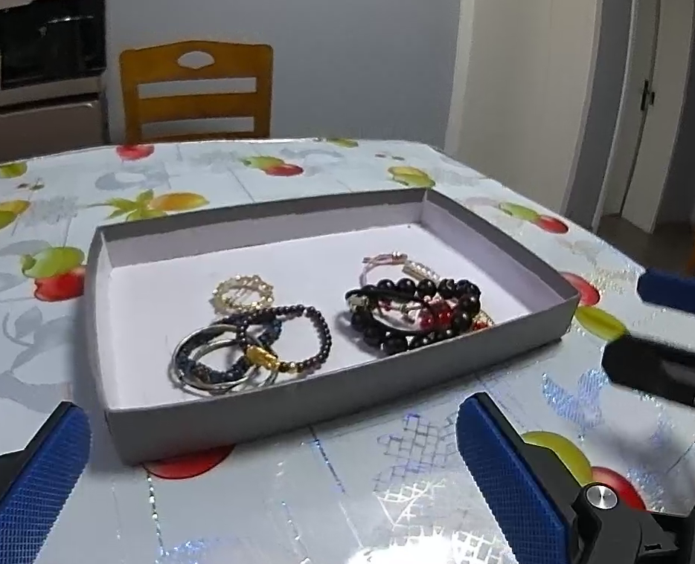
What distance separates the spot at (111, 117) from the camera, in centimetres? 122.2 centimetres
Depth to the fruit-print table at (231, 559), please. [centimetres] 14.8 centimetres
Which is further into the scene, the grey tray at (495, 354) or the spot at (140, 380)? the grey tray at (495, 354)
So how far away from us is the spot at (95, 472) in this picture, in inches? 6.6 inches
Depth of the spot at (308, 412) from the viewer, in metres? 0.206 metres
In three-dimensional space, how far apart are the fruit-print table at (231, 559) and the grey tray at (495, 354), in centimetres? 18.2 centimetres
